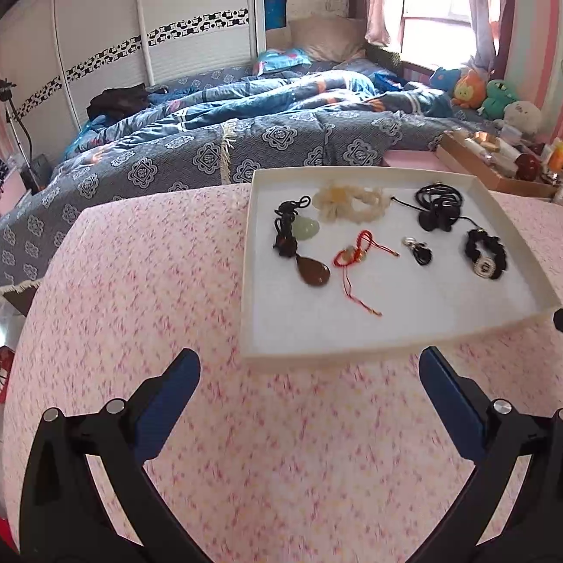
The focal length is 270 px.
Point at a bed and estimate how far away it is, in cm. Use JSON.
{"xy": [221, 143], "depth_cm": 53.9}
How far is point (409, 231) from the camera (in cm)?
29.5
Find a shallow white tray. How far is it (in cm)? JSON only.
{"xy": [260, 259], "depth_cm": 26.4}
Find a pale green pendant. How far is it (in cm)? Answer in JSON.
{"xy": [305, 228], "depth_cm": 28.2}
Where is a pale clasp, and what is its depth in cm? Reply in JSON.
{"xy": [485, 269], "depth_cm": 25.0}
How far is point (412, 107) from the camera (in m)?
0.736
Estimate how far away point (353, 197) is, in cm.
30.2
